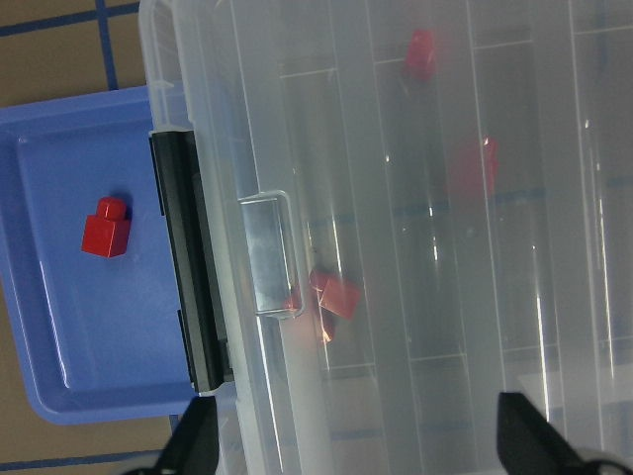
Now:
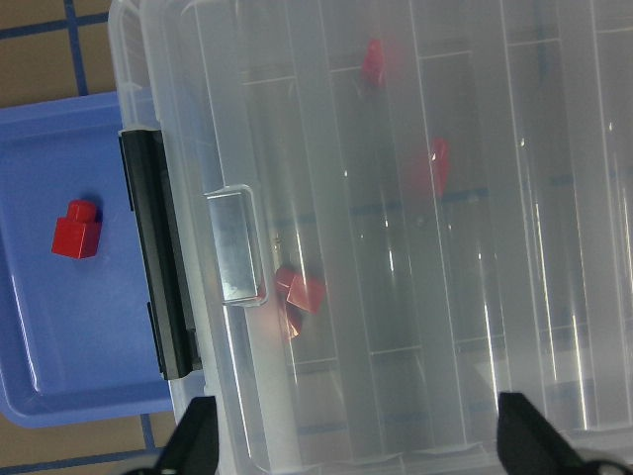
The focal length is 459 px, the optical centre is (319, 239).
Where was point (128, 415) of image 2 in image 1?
[157, 415]
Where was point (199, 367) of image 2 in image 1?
[230, 379]
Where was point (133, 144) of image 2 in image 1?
[163, 146]
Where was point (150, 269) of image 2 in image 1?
[181, 277]
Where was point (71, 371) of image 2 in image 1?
[101, 369]
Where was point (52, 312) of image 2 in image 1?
[83, 309]
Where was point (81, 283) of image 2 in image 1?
[111, 281]
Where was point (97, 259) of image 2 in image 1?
[126, 258]
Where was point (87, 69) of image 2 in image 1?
[117, 62]
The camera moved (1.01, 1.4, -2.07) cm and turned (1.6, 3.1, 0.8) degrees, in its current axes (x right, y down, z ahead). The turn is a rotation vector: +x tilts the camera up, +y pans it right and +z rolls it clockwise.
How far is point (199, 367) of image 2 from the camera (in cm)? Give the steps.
Same point in image 1: (230, 379)
Lens distortion: small
With the camera's turn undone = (230, 379) rotated by (-1.6, -3.1, -0.8) degrees = (205, 396)
Shift in y = 396 - 367 = 29 px
Pixels from centre = 396 - 239 = 157 px
Depth = (focal length × move down - pixels from centre × move ahead) / shift = (459 × 1.4 - 157 × (-2.07)) / 29 = (642.6 - (-324.99)) / 29 = 967.59 / 29 = 33.4 cm
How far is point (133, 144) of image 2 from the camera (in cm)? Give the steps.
Same point in image 1: (163, 146)
Lens distortion: small
With the camera's turn undone = (163, 146) rotated by (-1.6, -3.1, -0.8) degrees = (134, 160)
Shift in y = 160 - 144 = 16 px
Pixels from centre = 160 - 239 = -79 px
Depth = (focal length × move down - pixels from centre × move ahead) / shift = (459 × 1.4 - (-79) × (-2.07)) / 16 = (642.6 - 163.53) / 16 = 479.07 / 16 = 29.9 cm
